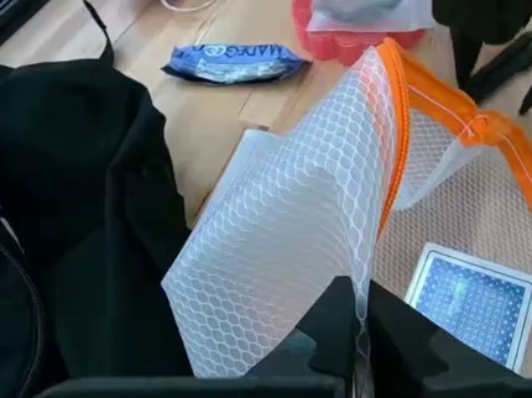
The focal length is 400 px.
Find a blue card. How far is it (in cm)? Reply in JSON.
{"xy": [473, 300], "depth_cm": 23.6}
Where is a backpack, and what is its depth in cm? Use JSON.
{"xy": [27, 223], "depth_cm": 25.5}
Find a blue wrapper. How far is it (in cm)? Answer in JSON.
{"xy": [222, 58], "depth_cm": 36.2}
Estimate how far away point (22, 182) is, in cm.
26.1
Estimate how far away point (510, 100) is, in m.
0.306
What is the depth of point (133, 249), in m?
0.218
